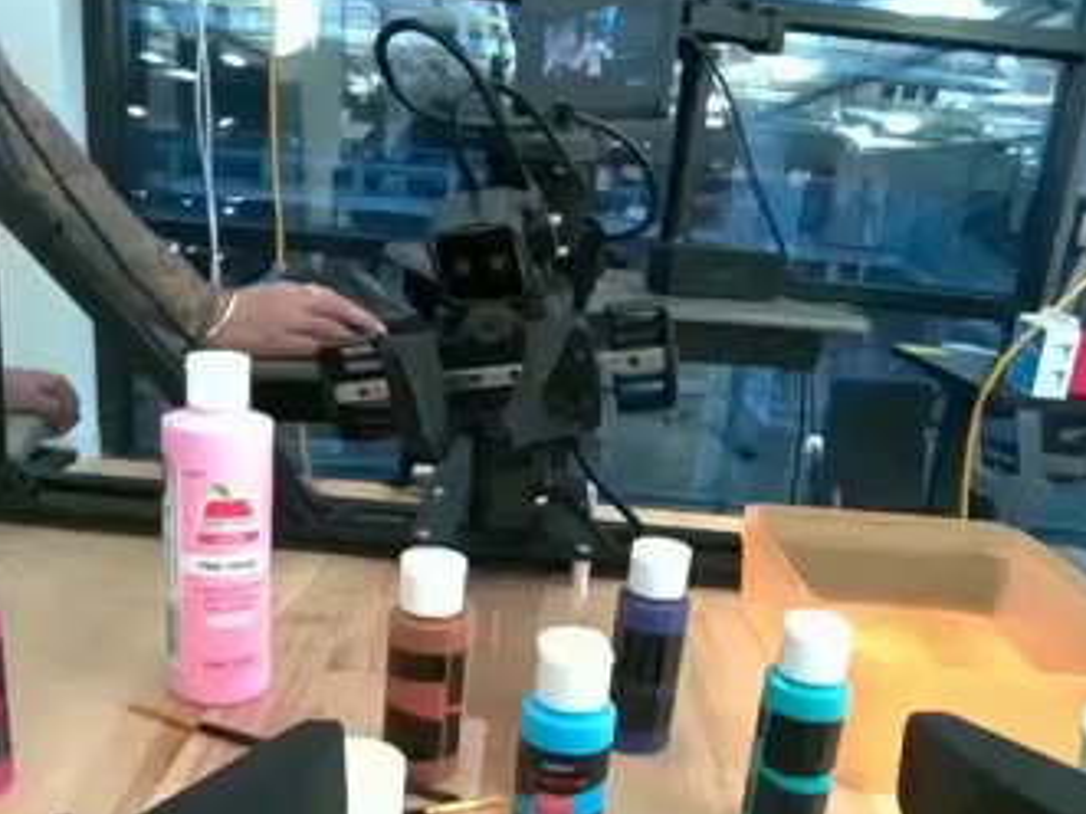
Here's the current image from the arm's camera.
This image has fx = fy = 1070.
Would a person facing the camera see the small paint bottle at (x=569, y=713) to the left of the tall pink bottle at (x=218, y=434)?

Yes.

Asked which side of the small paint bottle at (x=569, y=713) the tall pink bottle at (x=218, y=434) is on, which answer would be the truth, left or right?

Left.

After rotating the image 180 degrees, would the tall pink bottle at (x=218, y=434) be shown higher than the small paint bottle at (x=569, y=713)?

No.

